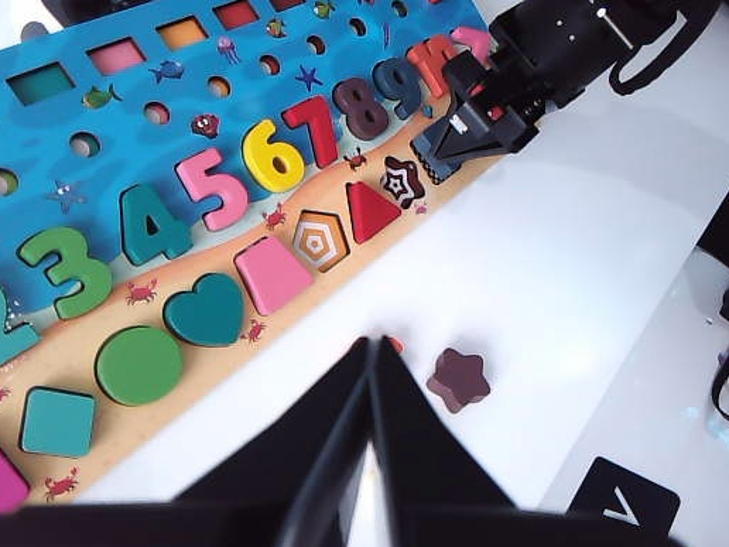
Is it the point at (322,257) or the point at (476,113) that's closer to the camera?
point at (476,113)
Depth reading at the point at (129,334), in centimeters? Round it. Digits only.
30
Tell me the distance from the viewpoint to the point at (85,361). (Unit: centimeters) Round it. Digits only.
29
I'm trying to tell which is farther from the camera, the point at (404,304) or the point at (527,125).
point at (404,304)
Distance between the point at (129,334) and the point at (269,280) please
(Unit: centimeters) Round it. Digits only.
7
